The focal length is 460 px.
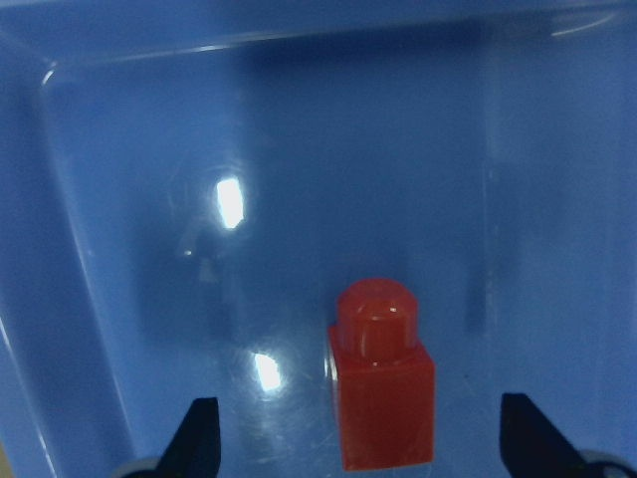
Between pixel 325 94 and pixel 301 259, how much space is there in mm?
56

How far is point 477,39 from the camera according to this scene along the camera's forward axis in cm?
14.7

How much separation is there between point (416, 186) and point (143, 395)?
0.126 meters

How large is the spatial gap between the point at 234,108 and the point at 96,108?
1.65 inches

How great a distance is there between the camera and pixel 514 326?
179 mm

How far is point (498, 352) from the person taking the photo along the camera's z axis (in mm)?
181

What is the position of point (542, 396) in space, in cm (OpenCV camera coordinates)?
(9.1, 6.4, 18.9)

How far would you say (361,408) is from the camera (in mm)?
148

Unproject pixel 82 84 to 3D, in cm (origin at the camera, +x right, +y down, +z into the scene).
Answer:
(-7.2, -4.7, 13.9)

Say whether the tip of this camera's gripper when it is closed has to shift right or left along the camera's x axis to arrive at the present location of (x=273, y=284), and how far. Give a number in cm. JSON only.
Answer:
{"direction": "left", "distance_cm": 3.0}

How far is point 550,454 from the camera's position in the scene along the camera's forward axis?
0.112 metres

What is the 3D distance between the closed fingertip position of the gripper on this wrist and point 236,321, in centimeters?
5.2

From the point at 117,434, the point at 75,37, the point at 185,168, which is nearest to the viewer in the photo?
the point at 75,37

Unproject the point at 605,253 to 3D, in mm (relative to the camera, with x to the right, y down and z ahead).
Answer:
(107, 5, 173)

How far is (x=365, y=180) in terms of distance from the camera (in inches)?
6.18

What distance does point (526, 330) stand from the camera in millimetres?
180

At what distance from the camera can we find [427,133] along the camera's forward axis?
15.4cm

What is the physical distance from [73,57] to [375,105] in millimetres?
92

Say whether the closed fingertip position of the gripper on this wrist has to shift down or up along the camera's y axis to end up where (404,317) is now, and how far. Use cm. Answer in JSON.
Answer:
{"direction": "up", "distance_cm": 3.3}

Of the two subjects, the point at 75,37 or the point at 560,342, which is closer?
the point at 75,37

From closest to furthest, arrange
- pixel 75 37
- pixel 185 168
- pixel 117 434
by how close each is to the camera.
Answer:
pixel 75 37 < pixel 185 168 < pixel 117 434

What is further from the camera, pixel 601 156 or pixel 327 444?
pixel 327 444

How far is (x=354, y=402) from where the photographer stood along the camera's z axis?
14.7cm

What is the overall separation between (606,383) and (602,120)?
0.108m

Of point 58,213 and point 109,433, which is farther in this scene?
point 109,433

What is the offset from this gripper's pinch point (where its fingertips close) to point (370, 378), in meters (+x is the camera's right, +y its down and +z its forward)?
(0.003, -0.014, -0.015)

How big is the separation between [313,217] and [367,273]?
29mm
